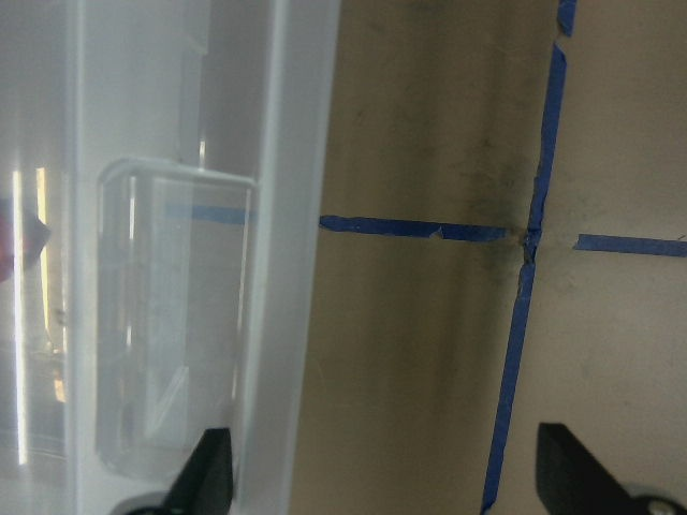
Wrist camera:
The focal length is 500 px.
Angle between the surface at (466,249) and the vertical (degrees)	90
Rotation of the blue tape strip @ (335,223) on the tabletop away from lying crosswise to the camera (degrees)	4
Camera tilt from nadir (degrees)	12
